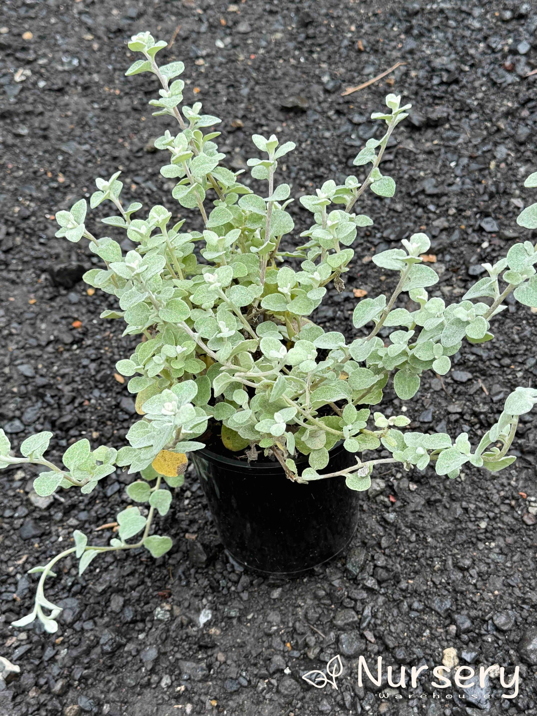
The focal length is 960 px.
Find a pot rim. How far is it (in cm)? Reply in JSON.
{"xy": [255, 463], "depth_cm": 72.7}
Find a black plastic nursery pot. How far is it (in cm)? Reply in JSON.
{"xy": [278, 511], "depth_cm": 77.4}
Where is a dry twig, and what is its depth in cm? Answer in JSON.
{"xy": [371, 81], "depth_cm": 117.5}
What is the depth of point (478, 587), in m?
0.82
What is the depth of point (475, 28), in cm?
117.4
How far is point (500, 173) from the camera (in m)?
1.06
